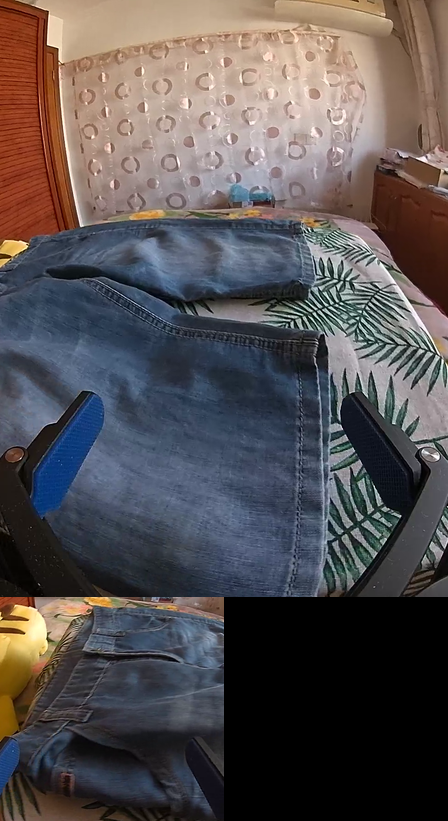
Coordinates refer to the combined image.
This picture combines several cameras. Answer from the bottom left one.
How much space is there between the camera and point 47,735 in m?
0.165

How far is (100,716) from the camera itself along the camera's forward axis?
17.8 cm

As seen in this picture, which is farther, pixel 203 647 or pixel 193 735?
pixel 203 647

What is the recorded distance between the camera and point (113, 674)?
224 mm

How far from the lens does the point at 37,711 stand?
0.213 m

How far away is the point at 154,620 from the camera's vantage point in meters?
0.399

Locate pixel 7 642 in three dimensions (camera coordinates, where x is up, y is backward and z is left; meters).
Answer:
(0.154, -0.412, 0.249)

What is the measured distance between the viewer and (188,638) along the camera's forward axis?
1.142 ft

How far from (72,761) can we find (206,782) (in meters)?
0.104

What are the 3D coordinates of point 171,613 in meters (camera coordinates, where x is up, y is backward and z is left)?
(0.227, -0.427, -0.148)

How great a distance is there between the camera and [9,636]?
0.456 metres

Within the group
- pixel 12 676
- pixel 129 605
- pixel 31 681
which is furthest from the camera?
pixel 129 605

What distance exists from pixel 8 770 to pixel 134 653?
0.655 ft

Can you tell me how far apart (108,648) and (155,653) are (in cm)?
7.7

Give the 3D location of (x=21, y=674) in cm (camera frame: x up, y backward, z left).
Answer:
(8.5, -47.3, 23.4)

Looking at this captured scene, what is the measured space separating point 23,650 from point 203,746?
0.513m

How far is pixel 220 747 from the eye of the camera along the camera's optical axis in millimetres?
163

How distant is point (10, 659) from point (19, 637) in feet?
0.320

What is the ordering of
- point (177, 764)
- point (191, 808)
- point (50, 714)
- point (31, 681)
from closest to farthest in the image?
point (191, 808), point (177, 764), point (50, 714), point (31, 681)

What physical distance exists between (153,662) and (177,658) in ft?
0.149

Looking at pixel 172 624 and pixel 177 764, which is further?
pixel 172 624

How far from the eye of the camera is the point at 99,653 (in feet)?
0.824

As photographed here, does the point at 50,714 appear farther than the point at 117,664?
No
